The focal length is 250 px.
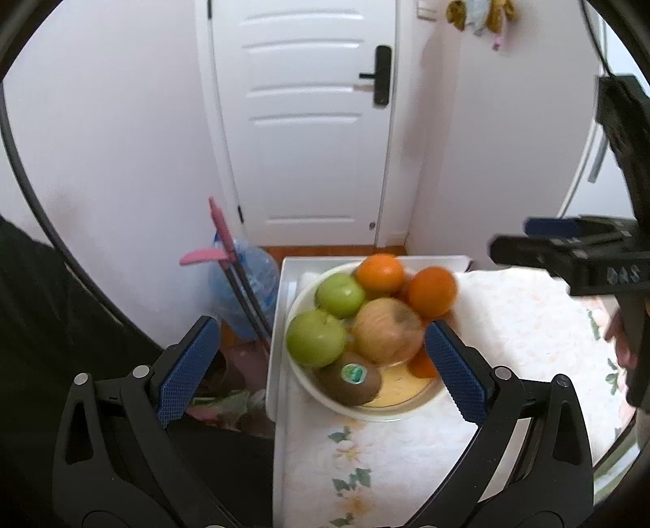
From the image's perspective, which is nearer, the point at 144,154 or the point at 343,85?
the point at 144,154

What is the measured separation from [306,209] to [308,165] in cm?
25.1

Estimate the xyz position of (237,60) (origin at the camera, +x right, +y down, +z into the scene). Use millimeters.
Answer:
(-355, -772, 755)

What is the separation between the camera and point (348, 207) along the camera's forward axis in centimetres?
129.4

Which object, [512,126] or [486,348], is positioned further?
[512,126]

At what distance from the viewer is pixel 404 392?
220mm

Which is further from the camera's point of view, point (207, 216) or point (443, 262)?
point (207, 216)

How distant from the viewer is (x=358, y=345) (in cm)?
22.6

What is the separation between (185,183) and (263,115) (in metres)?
0.440

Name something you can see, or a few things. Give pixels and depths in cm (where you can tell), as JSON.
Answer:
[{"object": "floral cloth", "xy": [524, 337], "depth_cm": 25.3}, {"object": "sticker", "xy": [349, 378], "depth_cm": 20.2}, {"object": "white door", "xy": [301, 122], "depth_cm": 97.7}, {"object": "pale netted apple", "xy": [388, 335], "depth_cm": 20.7}, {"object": "cream bowl", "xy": [351, 412], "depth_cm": 18.5}, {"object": "water jug", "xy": [261, 272]}]

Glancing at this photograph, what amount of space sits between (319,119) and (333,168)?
254mm

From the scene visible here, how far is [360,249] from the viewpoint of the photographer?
1.469 meters

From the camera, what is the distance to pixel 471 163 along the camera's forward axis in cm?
70.5

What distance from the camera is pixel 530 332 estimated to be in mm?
257

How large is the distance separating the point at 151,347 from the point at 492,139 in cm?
97.0

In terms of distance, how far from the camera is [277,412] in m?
0.207

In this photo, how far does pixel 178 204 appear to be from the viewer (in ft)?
2.501

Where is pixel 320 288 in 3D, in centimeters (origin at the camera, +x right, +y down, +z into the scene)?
(-0.4, 4.4, 28.0)
